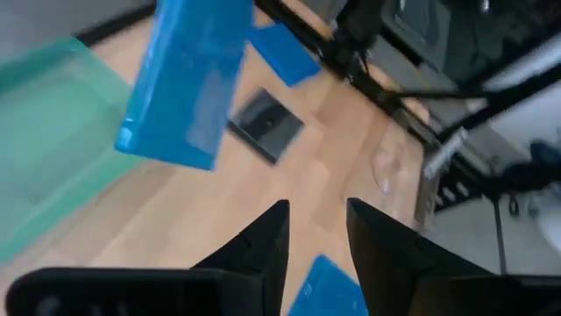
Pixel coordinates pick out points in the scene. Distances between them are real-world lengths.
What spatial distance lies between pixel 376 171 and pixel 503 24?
336.2 cm

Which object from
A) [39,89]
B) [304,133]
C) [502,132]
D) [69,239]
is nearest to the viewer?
[69,239]

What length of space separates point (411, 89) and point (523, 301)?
2.698 ft

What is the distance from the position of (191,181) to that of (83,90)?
0.703ft

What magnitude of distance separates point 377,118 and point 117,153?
63.4 cm

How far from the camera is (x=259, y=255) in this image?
6.3 centimetres

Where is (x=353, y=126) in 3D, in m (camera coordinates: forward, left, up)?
(0.716, -0.178, 0.086)

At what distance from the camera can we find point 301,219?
517 millimetres

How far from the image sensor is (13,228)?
0.322 m

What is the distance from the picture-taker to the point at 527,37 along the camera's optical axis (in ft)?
9.260

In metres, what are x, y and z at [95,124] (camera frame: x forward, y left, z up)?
(0.418, 0.280, 0.055)

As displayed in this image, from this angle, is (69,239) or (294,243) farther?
(294,243)

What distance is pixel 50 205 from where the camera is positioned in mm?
348

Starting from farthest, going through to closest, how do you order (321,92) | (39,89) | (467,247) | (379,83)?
1. (467,247)
2. (379,83)
3. (321,92)
4. (39,89)

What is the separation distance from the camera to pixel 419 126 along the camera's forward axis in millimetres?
828

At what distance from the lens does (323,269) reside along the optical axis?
1.591 ft

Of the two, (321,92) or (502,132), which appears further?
(502,132)

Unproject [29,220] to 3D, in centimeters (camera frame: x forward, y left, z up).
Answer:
(33.3, 30.1, -7.1)

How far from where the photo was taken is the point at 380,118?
79.5 cm

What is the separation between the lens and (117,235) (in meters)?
0.370

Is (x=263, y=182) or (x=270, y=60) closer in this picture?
(x=263, y=182)

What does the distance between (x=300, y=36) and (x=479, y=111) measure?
49.7cm

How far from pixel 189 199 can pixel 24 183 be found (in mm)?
200
